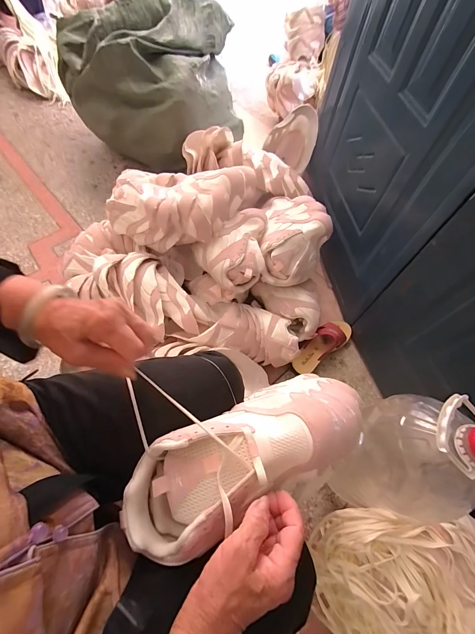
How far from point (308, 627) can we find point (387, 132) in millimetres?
1049

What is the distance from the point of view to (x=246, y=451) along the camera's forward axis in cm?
30.3

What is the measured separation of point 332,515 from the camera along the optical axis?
1.814 feet

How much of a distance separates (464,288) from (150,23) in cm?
110.3

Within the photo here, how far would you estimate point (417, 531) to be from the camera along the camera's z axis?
0.508 meters

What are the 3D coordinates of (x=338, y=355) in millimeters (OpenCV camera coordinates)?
(300, 113, 864)

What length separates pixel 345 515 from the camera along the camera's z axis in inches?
21.01

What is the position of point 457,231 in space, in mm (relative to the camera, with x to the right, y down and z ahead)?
(375, -145, 494)

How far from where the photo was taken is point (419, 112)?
543 mm

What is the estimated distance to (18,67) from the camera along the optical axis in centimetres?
135.8

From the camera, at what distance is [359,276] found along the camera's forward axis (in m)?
0.778

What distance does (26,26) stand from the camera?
55.39 inches

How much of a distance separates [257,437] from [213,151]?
873mm

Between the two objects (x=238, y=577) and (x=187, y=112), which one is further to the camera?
(x=187, y=112)

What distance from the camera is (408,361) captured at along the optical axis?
684 millimetres

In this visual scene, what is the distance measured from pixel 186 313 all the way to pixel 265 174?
49.4 cm

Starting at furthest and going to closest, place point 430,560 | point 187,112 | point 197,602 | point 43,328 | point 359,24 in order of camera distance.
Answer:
point 187,112 → point 359,24 → point 430,560 → point 43,328 → point 197,602

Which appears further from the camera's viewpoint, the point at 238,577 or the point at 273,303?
the point at 273,303

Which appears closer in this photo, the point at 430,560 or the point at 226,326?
the point at 430,560

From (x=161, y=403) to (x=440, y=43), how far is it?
2.356ft

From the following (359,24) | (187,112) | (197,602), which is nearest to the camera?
(197,602)

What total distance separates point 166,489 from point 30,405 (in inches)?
6.77

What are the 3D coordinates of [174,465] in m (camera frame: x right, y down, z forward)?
(-0.068, 0.161, 0.314)
